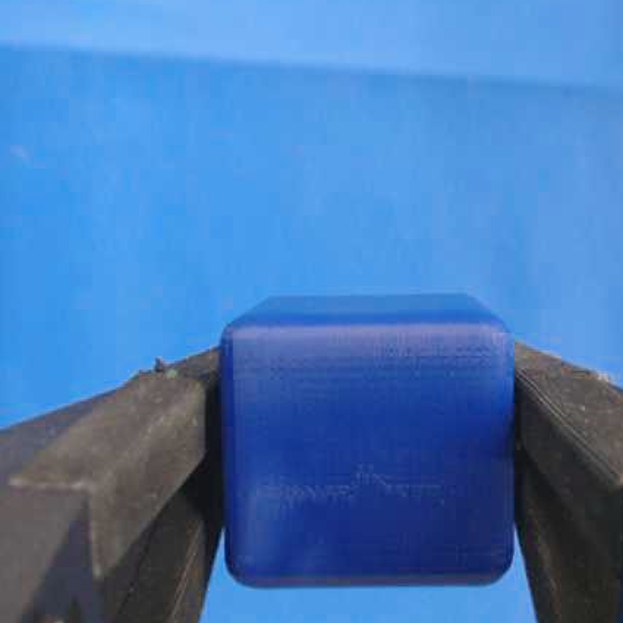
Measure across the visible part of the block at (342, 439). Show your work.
True span ≈ 4.0 cm
Edges: (222, 441), (512, 438)
Span in the image = √((512 - 222)² + (441 - 438)²) = 290 px
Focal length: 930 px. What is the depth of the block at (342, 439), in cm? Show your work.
Distance = focal length × true span / span in the image = 930 × 4.0 / 290 = 12.8 cm
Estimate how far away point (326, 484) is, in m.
0.130
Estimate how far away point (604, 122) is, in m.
0.356
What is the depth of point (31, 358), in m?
0.344
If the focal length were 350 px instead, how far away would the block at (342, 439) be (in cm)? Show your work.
Distance = focal length × true span / span in the image = 350 × 4.0 / 290 = 4.8 cm
